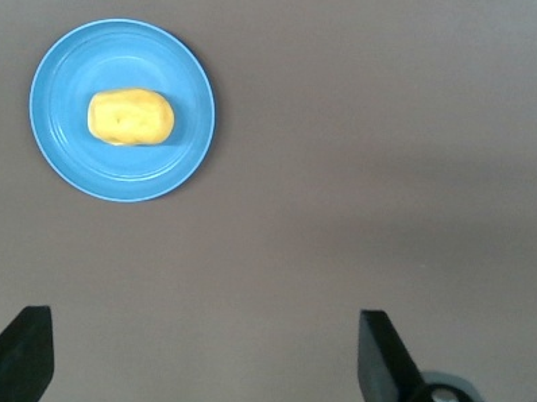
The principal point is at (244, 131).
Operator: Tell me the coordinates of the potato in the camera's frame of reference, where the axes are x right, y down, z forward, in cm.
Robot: (-11.9, -1.5, 52.4)
